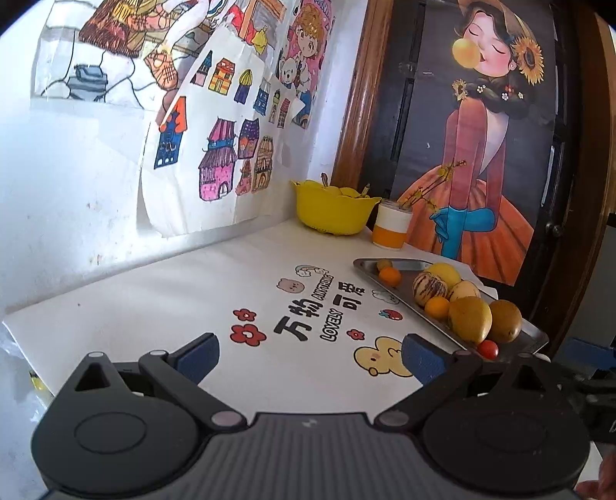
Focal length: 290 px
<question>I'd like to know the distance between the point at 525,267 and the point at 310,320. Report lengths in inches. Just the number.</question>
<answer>40.7</answer>
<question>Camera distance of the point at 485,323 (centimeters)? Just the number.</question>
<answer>25.9</answer>
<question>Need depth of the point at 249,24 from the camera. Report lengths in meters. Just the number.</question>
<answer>0.278</answer>
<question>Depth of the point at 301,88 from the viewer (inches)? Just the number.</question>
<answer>20.8</answer>
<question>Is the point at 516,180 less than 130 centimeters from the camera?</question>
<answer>yes</answer>
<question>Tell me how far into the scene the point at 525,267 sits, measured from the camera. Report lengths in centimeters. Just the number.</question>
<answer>88.0</answer>
